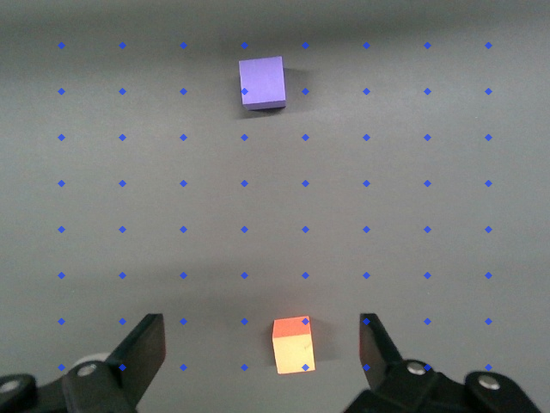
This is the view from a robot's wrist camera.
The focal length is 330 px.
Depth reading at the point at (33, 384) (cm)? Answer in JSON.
{"result_cm": 10.2}
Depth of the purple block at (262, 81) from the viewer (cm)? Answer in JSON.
{"result_cm": 46.0}
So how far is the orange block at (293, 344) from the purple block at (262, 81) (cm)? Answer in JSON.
{"result_cm": 39.4}
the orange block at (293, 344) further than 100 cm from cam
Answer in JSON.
{"result": false}
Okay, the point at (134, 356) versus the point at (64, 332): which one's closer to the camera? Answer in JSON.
{"result": "point at (134, 356)"}
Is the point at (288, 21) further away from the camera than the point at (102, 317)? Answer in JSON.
{"result": false}
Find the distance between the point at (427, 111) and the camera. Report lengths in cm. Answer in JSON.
{"result_cm": 51.0}
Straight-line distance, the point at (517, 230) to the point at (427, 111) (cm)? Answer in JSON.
{"result_cm": 24.1}
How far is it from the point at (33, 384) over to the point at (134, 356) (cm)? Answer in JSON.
{"result_cm": 3.0}
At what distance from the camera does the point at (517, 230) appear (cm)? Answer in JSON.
{"result_cm": 53.0}
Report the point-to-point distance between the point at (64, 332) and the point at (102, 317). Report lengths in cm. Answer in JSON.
{"result_cm": 8.2}
